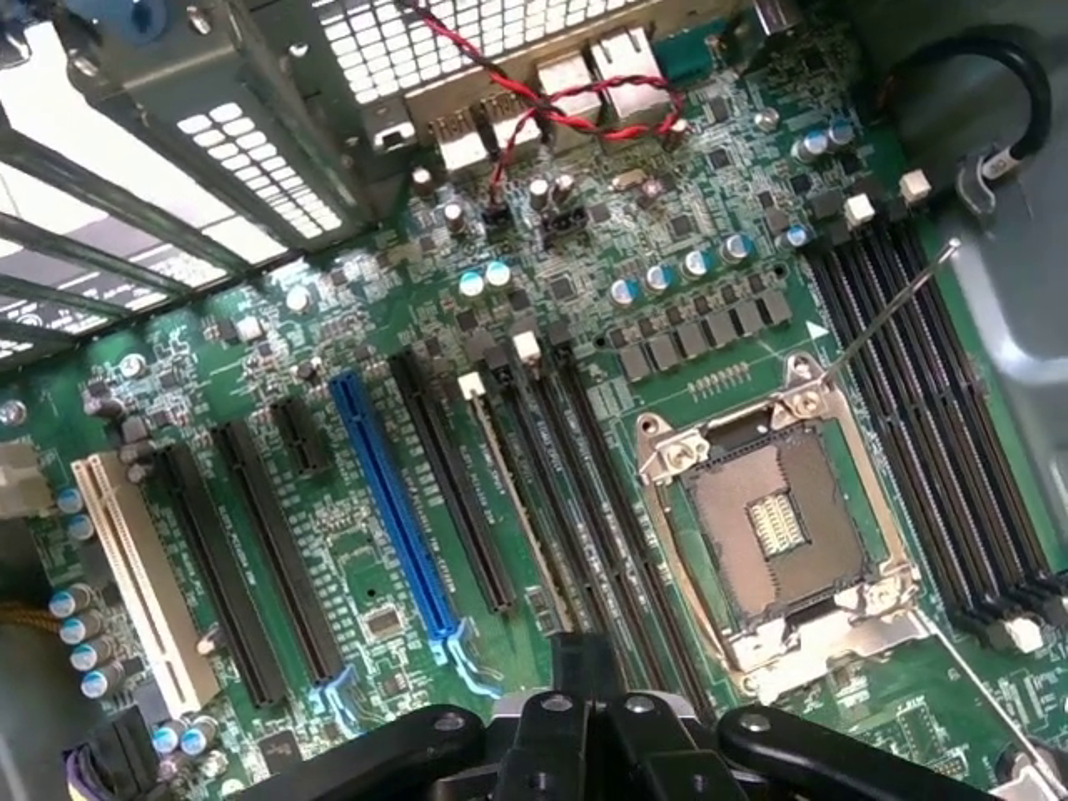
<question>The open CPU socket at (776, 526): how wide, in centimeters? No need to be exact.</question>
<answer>8 cm</answer>
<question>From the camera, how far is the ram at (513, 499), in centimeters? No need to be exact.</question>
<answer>22 cm</answer>
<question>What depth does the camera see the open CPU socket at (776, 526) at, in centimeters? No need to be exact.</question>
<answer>22 cm</answer>
